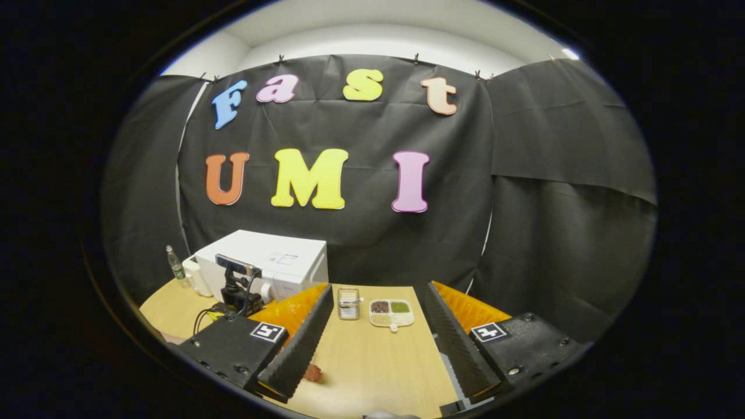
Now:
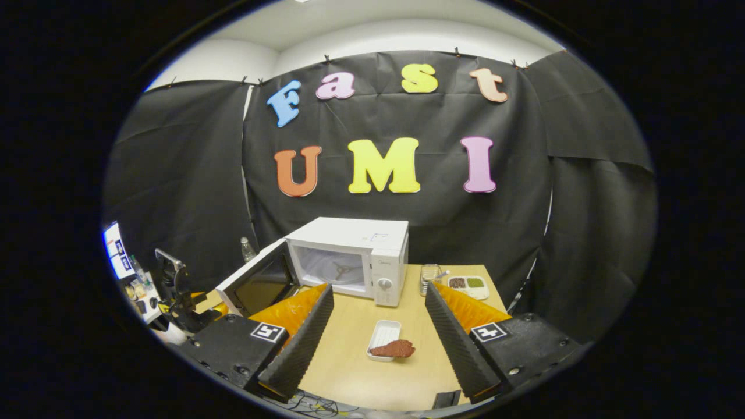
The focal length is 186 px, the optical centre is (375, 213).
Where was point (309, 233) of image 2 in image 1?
[224, 249]
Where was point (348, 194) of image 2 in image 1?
[271, 206]
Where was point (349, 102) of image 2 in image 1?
[286, 106]
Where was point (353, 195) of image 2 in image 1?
[275, 208]
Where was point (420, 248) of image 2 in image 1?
[342, 267]
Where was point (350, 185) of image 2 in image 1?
[272, 198]
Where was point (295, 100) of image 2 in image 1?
[237, 101]
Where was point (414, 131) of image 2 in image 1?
[345, 142]
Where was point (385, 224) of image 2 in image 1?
[298, 244]
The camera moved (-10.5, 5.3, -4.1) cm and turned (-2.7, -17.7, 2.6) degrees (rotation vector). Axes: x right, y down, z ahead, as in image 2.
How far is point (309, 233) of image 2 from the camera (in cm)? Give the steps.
Same point in image 1: (224, 249)
Lens distortion: too large to triangulate
Depth ≈ 65.8 cm
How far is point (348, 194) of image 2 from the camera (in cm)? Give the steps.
Same point in image 1: (271, 206)
Lens distortion: too large to triangulate
Depth ≈ 95.6 cm
